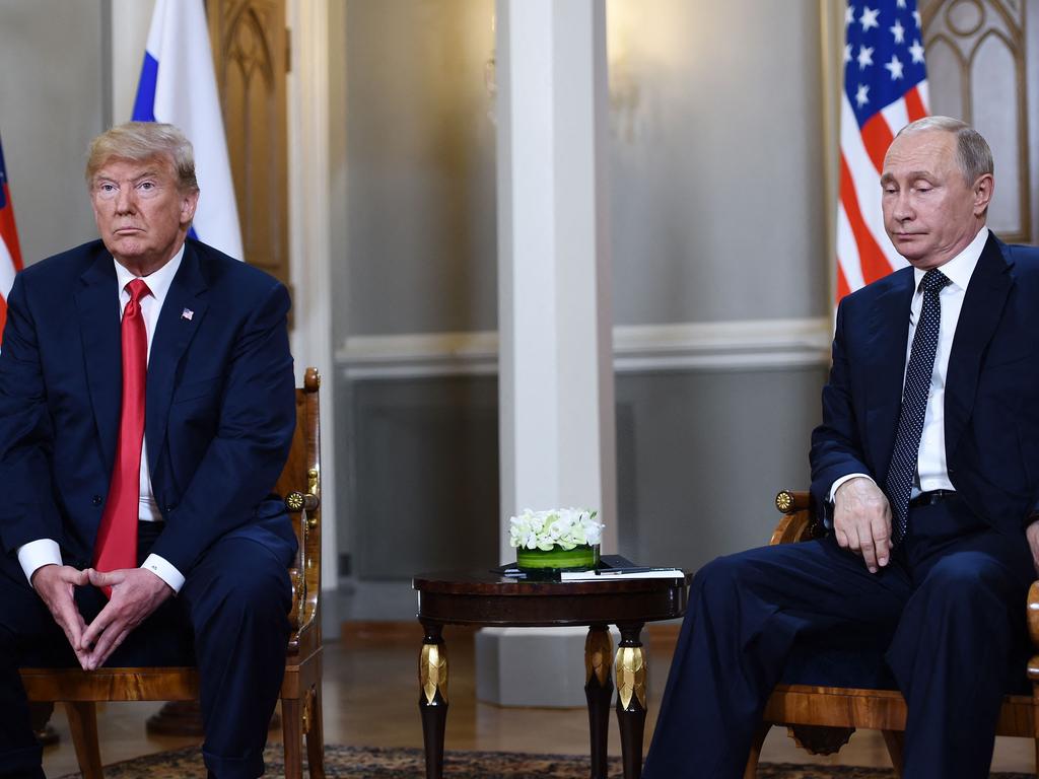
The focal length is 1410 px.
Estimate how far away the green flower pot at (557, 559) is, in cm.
287.3
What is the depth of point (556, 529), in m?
2.873
